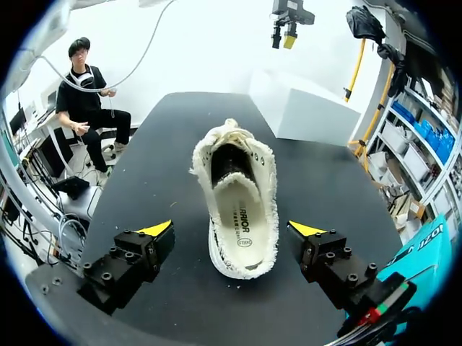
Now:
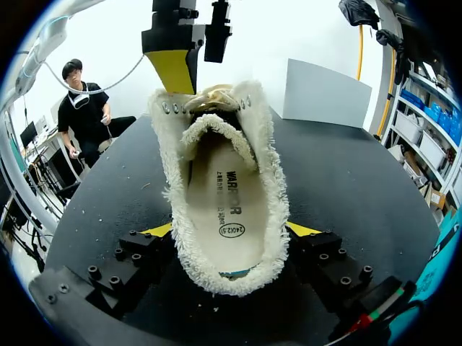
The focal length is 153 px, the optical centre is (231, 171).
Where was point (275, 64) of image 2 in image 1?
[276, 85]
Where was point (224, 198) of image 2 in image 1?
[238, 221]
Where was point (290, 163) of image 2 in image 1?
[281, 186]
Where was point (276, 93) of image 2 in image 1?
[274, 112]
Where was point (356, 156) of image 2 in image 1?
[334, 178]
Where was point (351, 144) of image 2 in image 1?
[332, 166]
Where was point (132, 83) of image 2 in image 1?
[126, 71]
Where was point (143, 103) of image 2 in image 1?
[135, 92]
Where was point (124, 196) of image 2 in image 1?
[154, 212]
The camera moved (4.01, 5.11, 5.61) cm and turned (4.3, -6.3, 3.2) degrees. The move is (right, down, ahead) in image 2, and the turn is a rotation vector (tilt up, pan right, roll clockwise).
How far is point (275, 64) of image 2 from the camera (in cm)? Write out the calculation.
Same point in image 1: (276, 85)
Lens distortion: too large to triangulate
Depth by eye ≈ 30.0 cm
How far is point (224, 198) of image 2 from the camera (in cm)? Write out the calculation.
Same point in image 1: (238, 221)
Lens distortion: small
Corrected for the turn = (238, 221) rotated by (-4.3, 6.3, -3.2) degrees = (259, 234)
Disparity in y = 234 - 198 = 36 px
Pixels from centre = 234 - 171 = 63 px
Depth = (focal length × move down - pixels from centre × move ahead) / disparity = (153 × 5.11 - 63 × 5.61) / 36 = (781.83 - 353.43) / 36 = 428.4 / 36 = 11.9 cm
